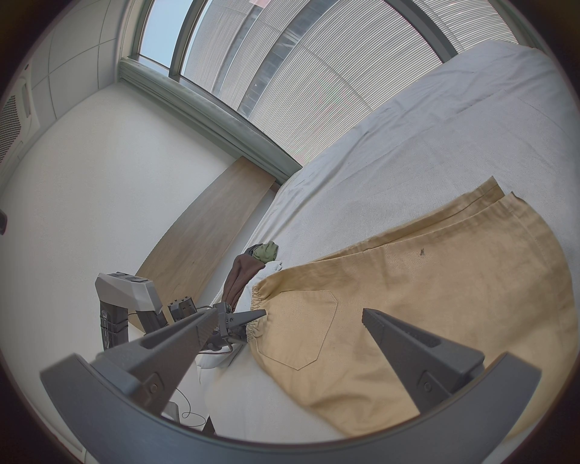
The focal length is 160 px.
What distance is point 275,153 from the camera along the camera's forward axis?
3.963ft

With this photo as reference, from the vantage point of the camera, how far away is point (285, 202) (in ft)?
2.96

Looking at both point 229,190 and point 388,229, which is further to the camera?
point 229,190

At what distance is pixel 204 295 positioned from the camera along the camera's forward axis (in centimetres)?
83.2

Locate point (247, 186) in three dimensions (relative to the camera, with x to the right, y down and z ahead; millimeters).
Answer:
(-348, -381, 1238)

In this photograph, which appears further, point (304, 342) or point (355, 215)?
point (355, 215)

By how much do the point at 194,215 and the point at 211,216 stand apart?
116 mm

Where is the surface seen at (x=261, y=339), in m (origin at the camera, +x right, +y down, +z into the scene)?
(-0.051, 0.193, 0.245)

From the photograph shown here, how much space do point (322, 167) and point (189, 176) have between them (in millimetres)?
979

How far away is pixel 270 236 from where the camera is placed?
72.8 cm

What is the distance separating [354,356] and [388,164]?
38.3 centimetres

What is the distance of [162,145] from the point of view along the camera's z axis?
38.13 inches

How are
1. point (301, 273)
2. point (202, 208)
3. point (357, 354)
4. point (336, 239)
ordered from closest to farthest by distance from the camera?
point (357, 354) < point (301, 273) < point (336, 239) < point (202, 208)

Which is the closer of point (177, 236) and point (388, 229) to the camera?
point (388, 229)

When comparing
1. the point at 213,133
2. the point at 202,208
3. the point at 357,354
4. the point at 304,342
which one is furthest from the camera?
the point at 213,133

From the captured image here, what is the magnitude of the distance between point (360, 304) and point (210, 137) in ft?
5.39

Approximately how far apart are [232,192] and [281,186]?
43.4 cm

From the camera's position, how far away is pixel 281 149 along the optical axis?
1253 millimetres

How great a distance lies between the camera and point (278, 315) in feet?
0.84

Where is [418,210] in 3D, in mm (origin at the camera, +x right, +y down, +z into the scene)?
(192, -32, 192)

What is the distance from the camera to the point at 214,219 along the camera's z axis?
1014 mm

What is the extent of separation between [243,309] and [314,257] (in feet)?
0.84

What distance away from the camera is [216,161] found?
1.21m
